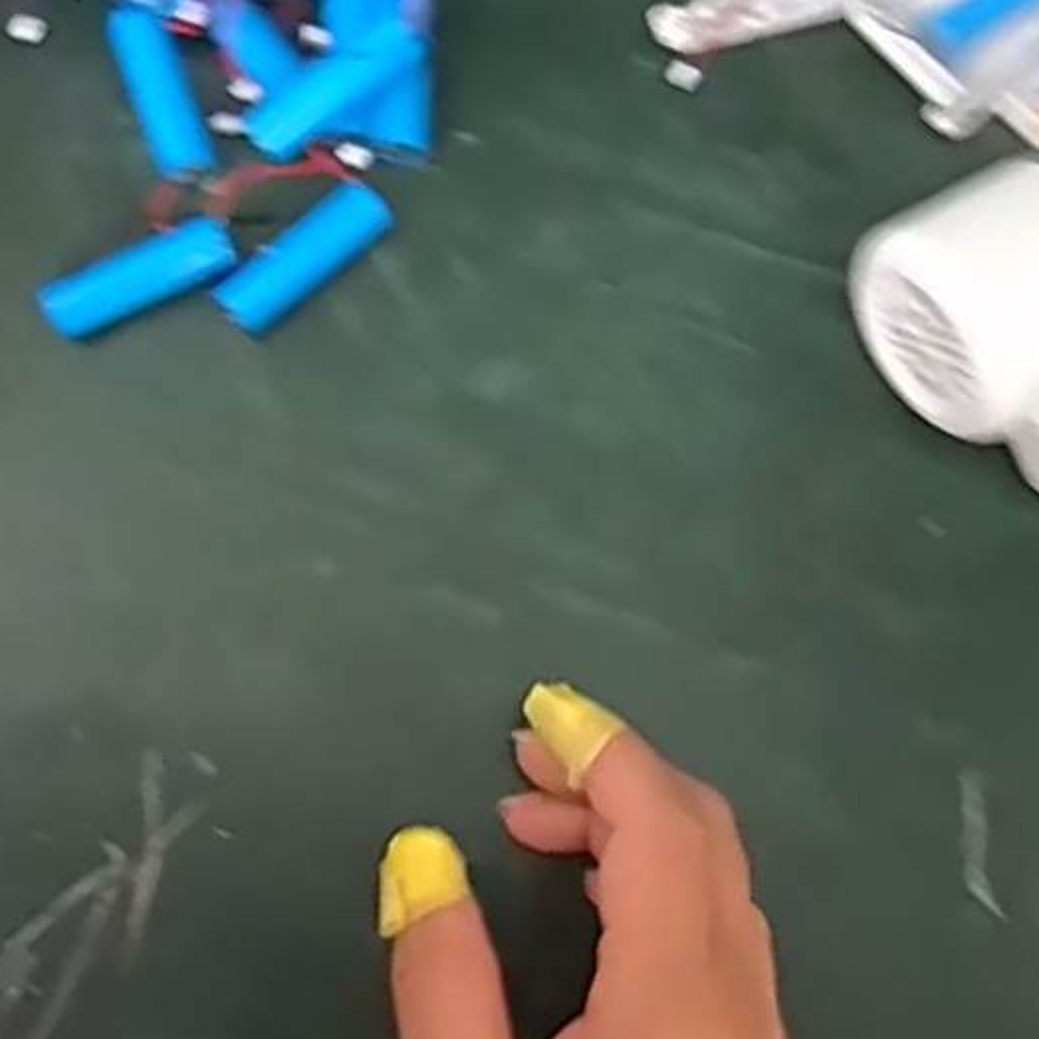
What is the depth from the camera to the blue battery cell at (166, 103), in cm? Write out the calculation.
Opposite edges: (126, 3), (191, 179)
True span parallel to the image plane ~ 5.3 cm
Span in pixels = sqrt((191 - 126)**2 + (179 - 3)**2) = 188 px
Focal length ~ 1260 px
Distance from the camera = focal length * true span / span in pixels = 1260 * 5.3 / 188 = 35.5 cm
